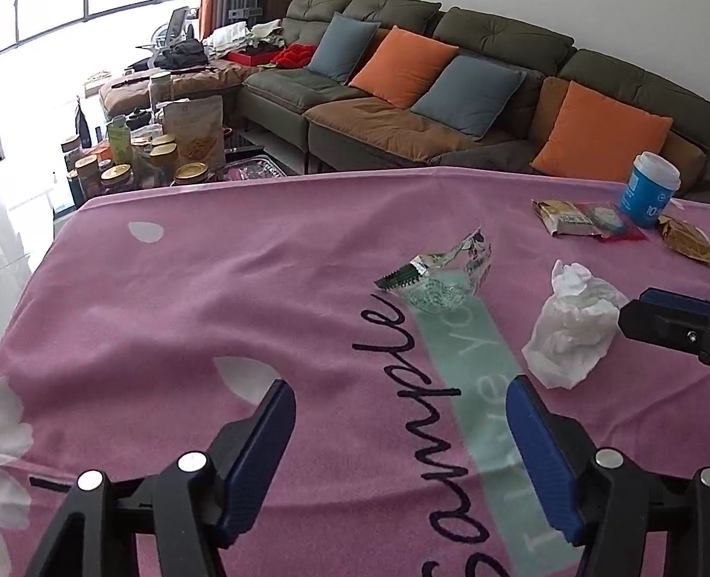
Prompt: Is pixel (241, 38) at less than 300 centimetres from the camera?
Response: yes

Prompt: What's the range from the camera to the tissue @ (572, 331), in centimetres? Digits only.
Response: 18.1

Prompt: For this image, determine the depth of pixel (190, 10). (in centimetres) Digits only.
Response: 228.4

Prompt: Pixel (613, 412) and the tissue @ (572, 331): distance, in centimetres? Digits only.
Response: 5.2

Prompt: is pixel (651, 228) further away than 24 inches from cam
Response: no

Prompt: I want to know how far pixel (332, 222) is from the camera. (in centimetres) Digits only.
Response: 26.7

